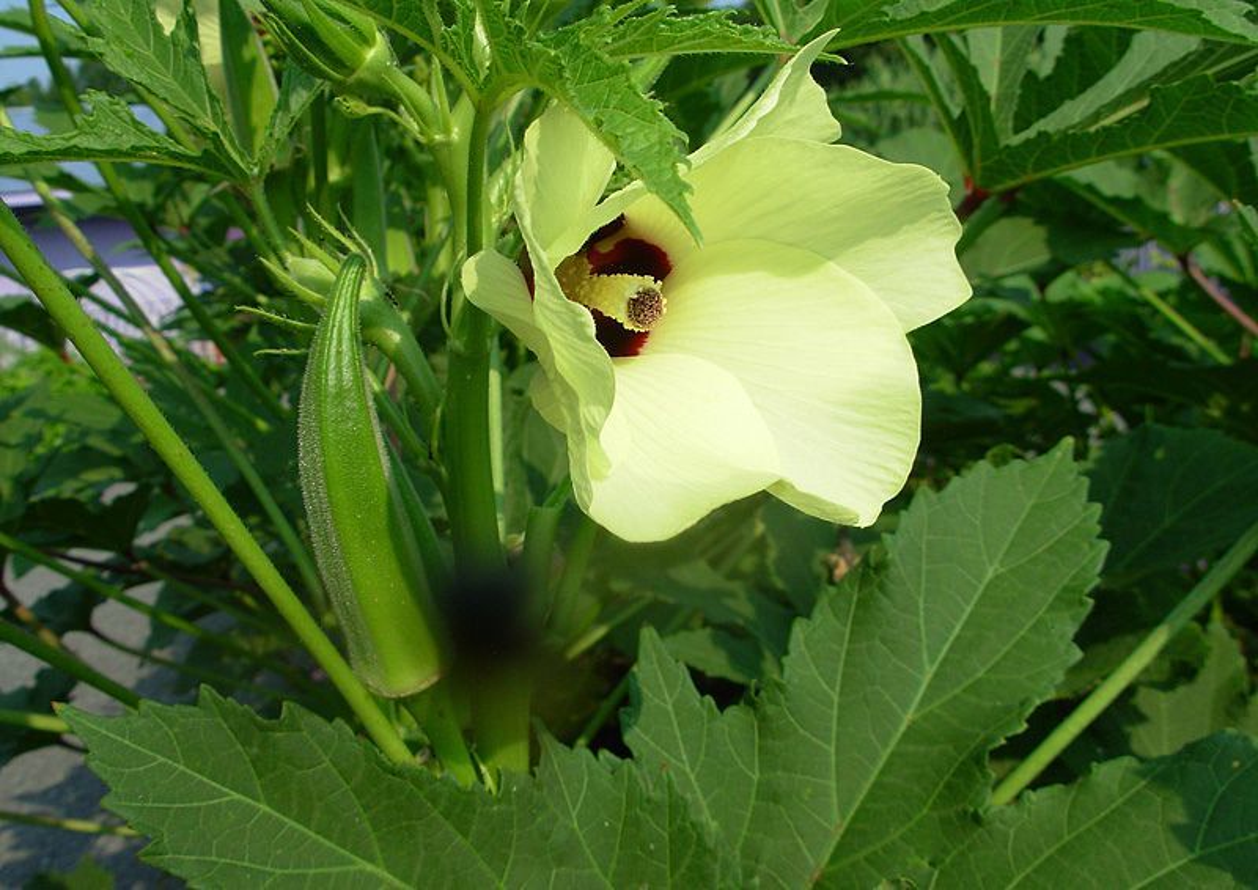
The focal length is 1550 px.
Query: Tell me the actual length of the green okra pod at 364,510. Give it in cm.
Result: 8.6 cm
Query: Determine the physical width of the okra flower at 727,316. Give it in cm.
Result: 8.9 cm
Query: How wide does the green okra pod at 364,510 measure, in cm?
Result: 1.9 cm
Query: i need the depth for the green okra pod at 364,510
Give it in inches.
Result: 12.1 in
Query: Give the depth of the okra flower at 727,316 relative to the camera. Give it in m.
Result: 0.299 m
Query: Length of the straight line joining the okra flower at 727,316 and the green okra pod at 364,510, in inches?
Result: 3.2 in
